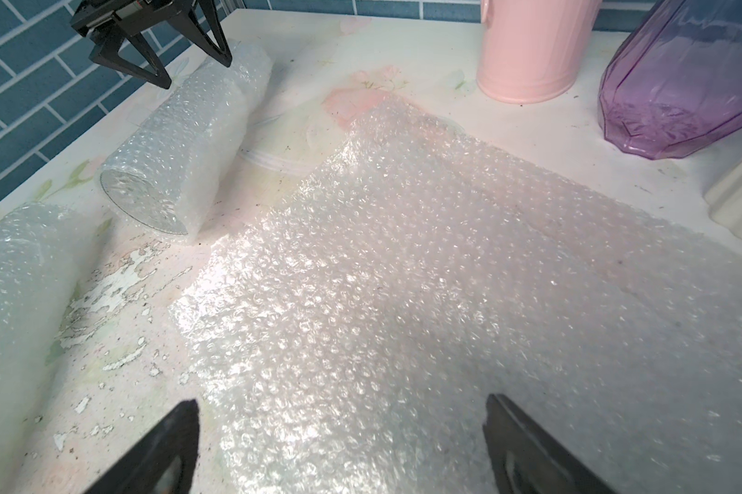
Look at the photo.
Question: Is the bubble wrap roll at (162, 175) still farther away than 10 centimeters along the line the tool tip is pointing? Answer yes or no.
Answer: yes

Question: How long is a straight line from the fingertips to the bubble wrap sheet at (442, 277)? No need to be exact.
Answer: 16 centimeters

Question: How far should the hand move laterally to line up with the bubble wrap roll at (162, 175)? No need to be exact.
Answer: 15 centimeters to the left

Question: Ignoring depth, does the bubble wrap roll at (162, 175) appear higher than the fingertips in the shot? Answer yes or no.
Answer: yes

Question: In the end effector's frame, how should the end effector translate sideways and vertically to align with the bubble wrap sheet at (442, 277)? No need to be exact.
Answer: 8 centimeters to the right, 4 centimeters down

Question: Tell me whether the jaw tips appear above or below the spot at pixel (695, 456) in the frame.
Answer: above

